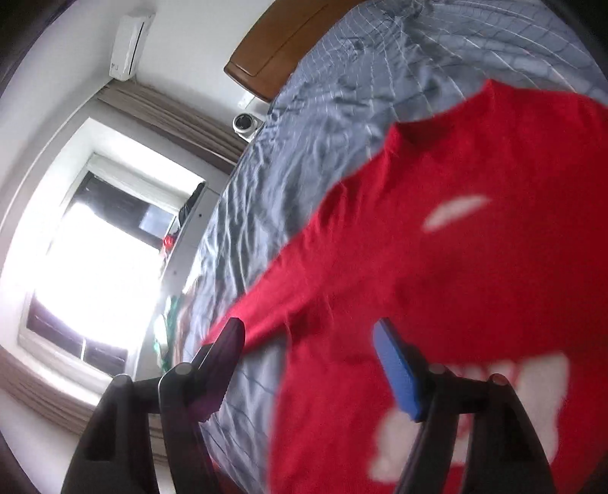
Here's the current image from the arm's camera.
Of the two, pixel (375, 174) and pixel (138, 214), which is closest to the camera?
Pixel (375, 174).
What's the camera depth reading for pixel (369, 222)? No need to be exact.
8 inches.
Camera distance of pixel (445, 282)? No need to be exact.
5 inches.
